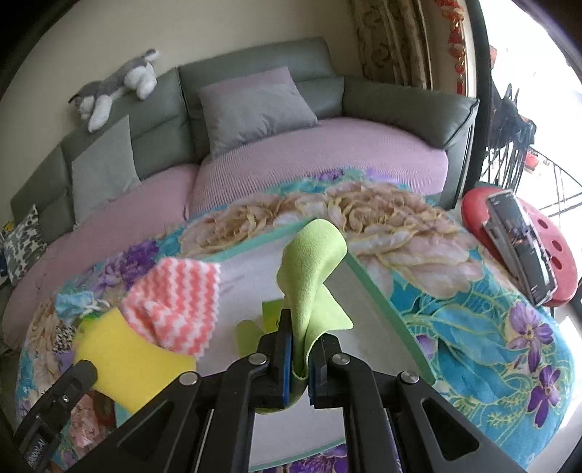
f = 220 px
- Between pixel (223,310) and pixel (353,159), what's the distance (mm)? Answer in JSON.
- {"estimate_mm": 444}
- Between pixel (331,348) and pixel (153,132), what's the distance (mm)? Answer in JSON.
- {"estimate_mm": 1099}
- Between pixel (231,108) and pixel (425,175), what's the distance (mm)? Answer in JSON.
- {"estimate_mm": 691}
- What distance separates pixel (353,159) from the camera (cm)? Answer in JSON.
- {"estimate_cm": 48.8}
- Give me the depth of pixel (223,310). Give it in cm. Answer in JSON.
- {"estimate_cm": 23.8}
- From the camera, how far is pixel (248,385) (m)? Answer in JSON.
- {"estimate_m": 0.064}
